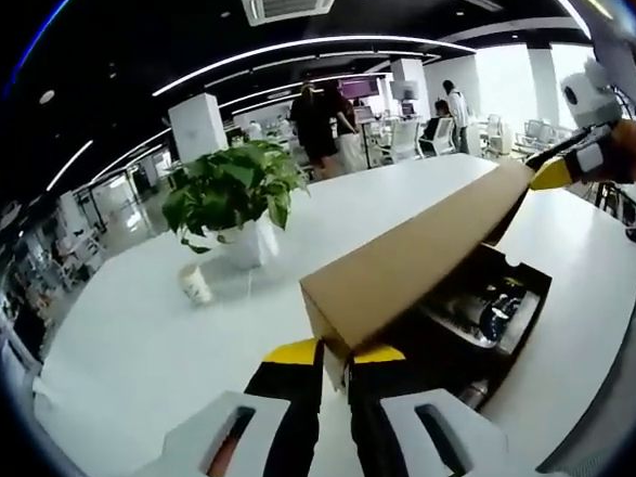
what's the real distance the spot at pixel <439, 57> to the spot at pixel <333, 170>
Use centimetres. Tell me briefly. approx 535 cm
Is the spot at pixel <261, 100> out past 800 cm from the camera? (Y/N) N
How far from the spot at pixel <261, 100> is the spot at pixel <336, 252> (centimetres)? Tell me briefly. Somewhere around 655 cm.
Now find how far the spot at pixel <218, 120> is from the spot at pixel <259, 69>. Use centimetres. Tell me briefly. Just about 164 cm.
